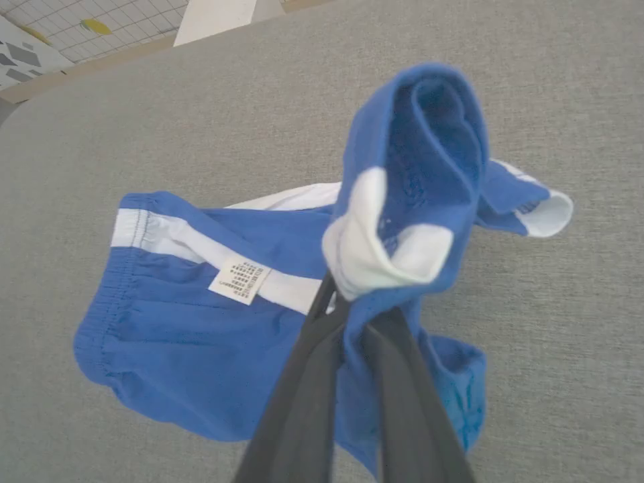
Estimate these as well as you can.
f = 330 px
Camera-to-blue shorts at x=195, y=341 range? Round it.
=> About 19 centimeters
How distant is the blue shorts at x=195, y=341 from the spot at pixel x=61, y=361? Round it.
=> About 19 centimeters
Distance of the spot at pixel x=501, y=139 relative to the spot at pixel x=199, y=164? Round it.
=> About 23 centimeters
Need to know the nearer one: the spot at pixel x=501, y=139 or the spot at pixel x=199, y=164.
=> The spot at pixel x=501, y=139
What depth does the camera see the spot at pixel x=86, y=210 at? Round it.
=> About 33 centimeters
For this image, is the spot at pixel x=162, y=216 less than 10 centimeters away from the camera? Yes or no?
=> No
Not the pixel distance, the real one: how far is the spot at pixel x=223, y=239 from the spot at pixel x=603, y=343? Round it.
=> About 21 centimeters
What is the direct line distance between the spot at pixel x=162, y=216 and the spot at pixel x=86, y=210? Round it.
=> About 17 centimeters
